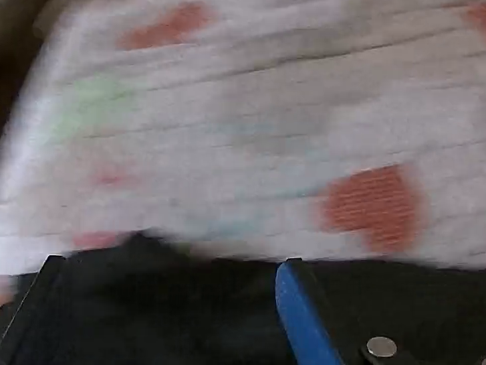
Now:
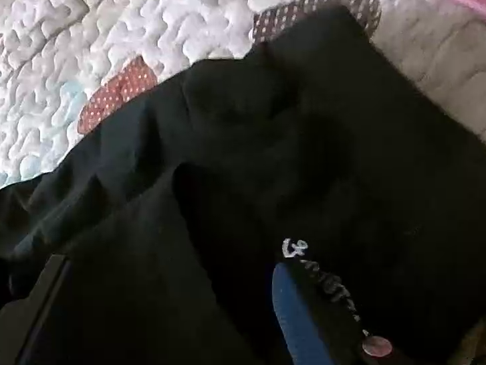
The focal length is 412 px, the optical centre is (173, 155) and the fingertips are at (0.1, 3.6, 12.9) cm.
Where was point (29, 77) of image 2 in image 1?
[241, 96]
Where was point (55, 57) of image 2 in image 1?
[284, 92]
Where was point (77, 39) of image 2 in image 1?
[319, 84]
